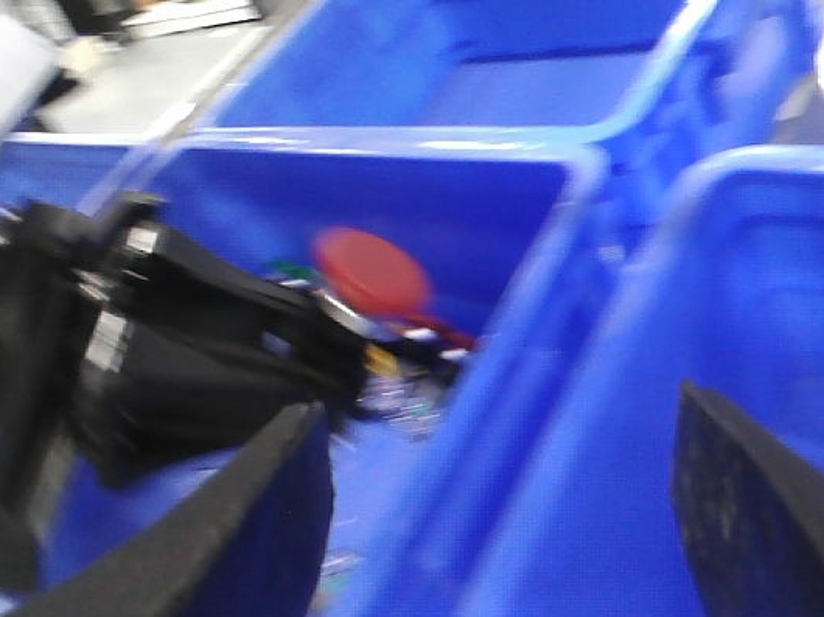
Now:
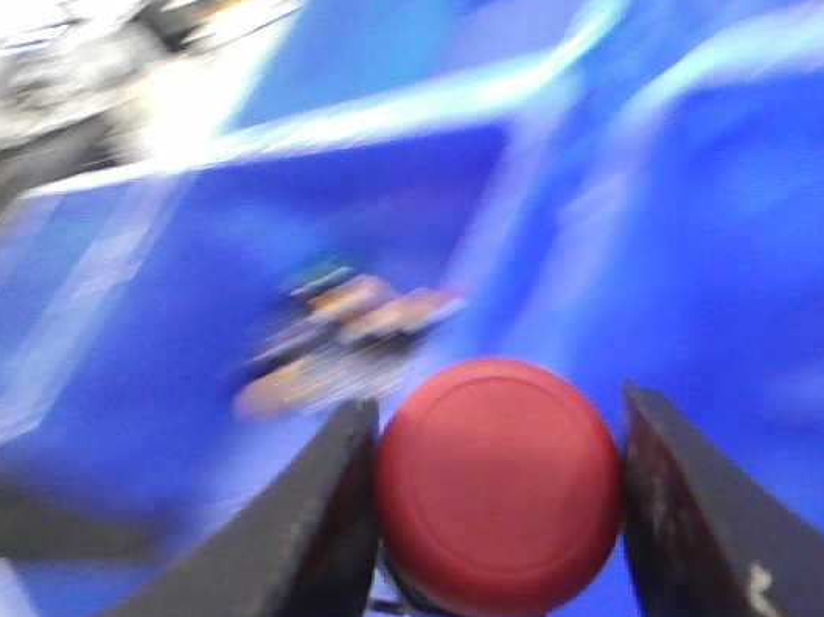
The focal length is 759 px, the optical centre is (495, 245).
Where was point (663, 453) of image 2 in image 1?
on the gripper
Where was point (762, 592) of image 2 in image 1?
on the gripper
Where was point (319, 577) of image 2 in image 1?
on the gripper
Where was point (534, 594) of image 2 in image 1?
moved
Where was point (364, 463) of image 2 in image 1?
on the gripper
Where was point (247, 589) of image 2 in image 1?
on the gripper
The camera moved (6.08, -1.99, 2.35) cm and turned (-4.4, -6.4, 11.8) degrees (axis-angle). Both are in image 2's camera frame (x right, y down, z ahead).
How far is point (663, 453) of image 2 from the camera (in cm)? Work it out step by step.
In image 1: it moves with the camera, so can't triangulate
Estimated depth ≈ 9.4 cm
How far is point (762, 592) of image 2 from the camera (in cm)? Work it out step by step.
In image 1: it moves with the camera, so can't triangulate
Estimated depth ≈ 6.6 cm
